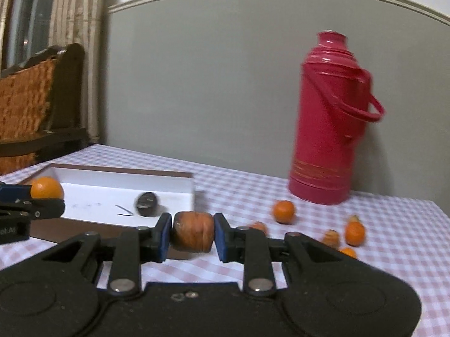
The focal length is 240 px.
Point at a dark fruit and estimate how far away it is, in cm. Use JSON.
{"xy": [147, 200], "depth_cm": 37.9}
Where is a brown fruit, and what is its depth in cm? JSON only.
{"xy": [193, 230], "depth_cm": 12.5}
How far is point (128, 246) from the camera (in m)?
0.080
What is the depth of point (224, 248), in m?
0.098
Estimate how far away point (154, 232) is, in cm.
10.6
